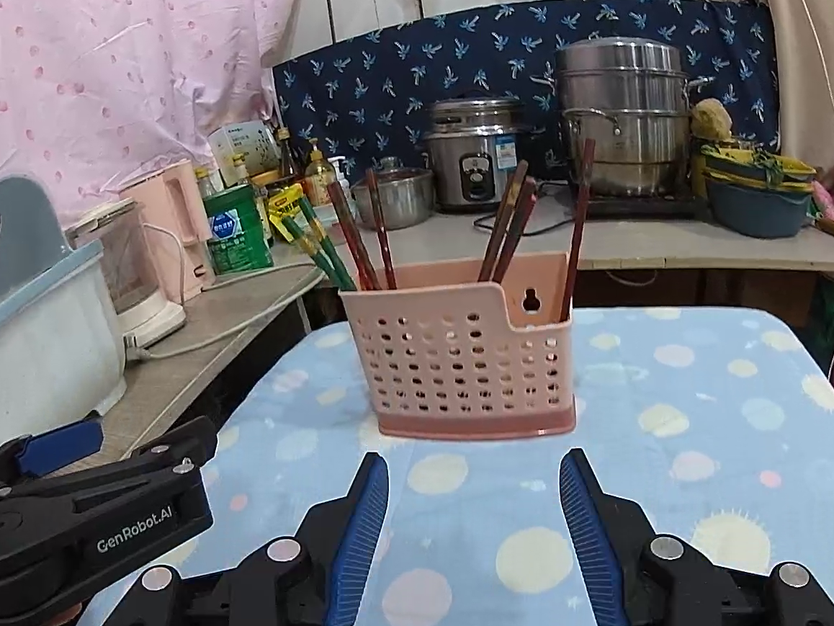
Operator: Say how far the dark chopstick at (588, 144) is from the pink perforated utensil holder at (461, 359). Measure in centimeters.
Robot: 19.9 cm
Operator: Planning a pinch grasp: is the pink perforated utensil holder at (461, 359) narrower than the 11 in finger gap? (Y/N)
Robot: Y
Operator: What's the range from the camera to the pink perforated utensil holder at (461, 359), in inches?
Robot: 14.0 in
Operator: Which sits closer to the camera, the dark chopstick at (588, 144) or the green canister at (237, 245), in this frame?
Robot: The dark chopstick
